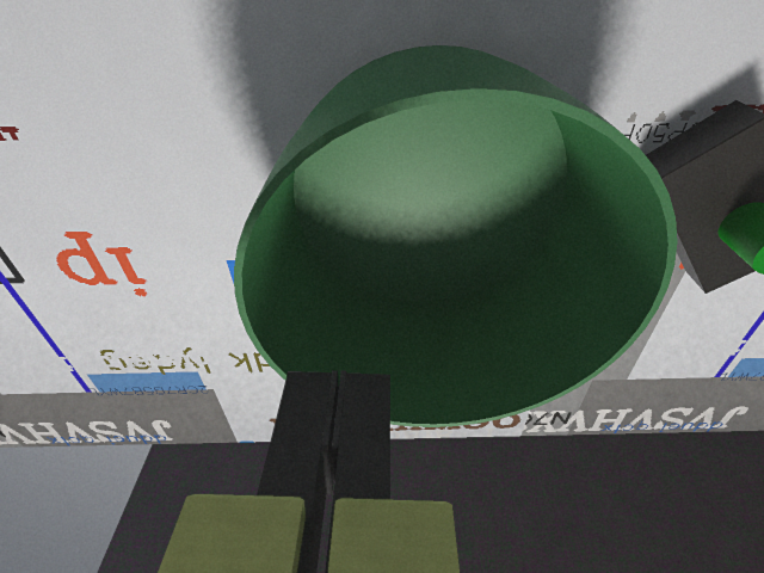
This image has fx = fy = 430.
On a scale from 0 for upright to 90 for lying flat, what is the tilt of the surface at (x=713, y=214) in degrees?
90
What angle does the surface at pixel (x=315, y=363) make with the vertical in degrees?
2
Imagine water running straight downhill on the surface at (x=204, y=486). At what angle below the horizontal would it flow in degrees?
90
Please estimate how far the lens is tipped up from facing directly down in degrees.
40
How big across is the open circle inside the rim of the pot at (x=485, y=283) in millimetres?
123
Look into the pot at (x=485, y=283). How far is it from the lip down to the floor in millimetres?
67
